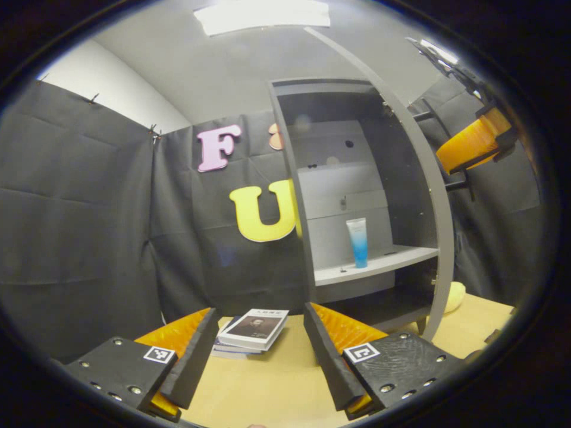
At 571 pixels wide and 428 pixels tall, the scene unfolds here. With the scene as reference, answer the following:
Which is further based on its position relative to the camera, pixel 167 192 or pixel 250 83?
pixel 250 83

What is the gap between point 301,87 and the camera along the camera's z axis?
477 mm

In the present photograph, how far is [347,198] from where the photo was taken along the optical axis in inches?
27.74

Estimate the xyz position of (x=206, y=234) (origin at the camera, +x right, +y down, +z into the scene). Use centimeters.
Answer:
(-40.0, 12.0, 90.3)

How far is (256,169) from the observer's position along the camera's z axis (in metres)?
0.984

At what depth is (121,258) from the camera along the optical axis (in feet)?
2.012

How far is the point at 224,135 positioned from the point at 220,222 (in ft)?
2.073

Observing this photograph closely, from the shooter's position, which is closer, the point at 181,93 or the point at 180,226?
the point at 180,226

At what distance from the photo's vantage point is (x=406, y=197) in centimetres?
54.2

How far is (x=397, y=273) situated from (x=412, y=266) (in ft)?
0.413

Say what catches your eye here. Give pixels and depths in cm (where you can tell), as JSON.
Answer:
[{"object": "door", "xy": [441, 203]}, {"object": "grey cabinet", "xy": [295, 178], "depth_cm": 41.1}, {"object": "wooden table", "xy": [266, 386]}]

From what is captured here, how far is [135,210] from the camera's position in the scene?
2.576ft

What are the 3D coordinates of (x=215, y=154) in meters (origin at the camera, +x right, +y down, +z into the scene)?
(-0.405, -0.404, 1.010)

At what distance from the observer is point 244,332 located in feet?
1.606

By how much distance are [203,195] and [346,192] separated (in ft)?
2.355

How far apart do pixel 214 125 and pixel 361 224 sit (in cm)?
114.1

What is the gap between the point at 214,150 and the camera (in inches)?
39.98

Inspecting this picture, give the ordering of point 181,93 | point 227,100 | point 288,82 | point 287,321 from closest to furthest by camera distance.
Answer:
point 288,82
point 287,321
point 181,93
point 227,100
